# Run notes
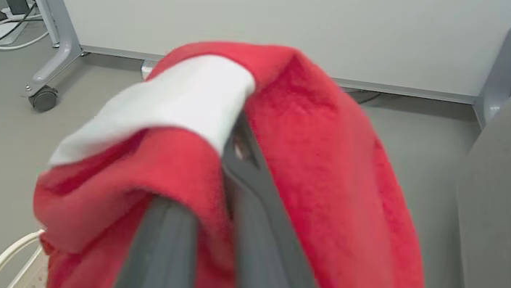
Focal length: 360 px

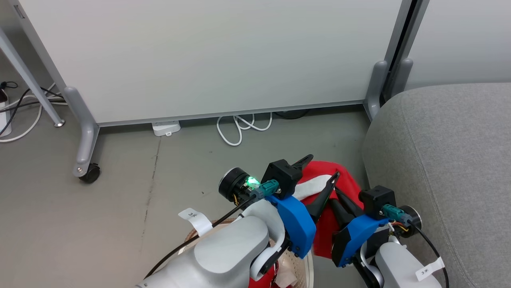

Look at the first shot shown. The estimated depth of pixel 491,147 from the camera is 42.6 cm.
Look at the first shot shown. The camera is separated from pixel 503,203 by 37.3 cm.
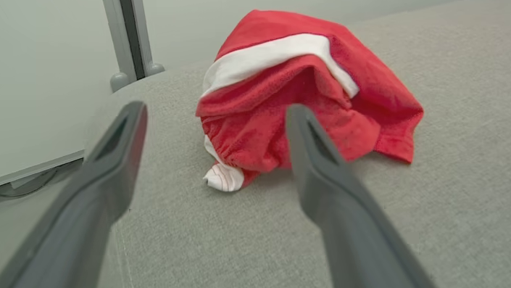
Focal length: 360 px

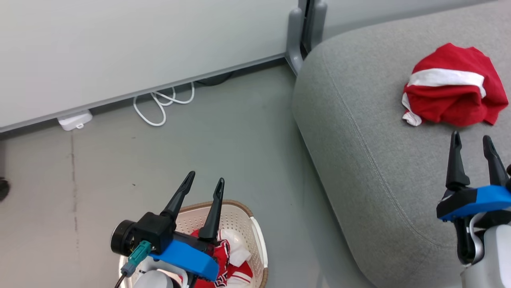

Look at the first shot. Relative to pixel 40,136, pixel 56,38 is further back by 24.7 cm.
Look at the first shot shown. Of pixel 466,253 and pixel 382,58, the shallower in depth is pixel 466,253.
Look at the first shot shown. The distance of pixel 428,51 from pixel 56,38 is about 100.1 cm.
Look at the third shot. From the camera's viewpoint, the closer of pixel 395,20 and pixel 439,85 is pixel 439,85.
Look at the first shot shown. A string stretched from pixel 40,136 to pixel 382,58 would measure 74.3 cm.
